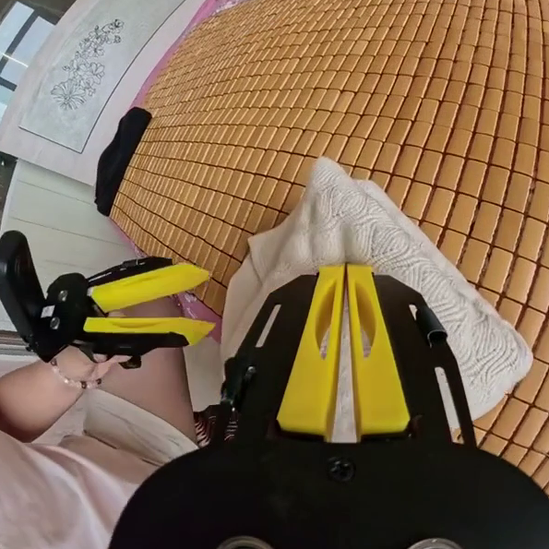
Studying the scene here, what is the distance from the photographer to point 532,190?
16.7 cm

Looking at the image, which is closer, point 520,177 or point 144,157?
point 520,177

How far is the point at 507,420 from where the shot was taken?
6.23 inches

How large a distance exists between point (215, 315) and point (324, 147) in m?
0.293

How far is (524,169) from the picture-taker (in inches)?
6.79

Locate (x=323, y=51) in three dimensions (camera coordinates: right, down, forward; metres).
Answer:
(0.064, -0.409, 0.368)

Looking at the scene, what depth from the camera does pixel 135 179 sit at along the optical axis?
70.4 centimetres

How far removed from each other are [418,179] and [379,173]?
4.8 centimetres

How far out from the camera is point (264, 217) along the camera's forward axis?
365mm

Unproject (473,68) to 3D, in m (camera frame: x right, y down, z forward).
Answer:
(0.248, -0.283, 0.210)

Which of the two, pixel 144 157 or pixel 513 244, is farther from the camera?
pixel 144 157

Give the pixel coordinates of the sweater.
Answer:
(415, 276)

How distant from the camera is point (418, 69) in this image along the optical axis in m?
0.258

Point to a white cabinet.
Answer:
(111, 55)

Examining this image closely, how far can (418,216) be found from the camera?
0.793 ft

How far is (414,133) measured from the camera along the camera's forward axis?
0.253 meters

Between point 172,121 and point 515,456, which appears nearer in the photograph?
point 515,456

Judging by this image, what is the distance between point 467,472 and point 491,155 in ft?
1.002

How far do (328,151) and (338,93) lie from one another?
0.111 m
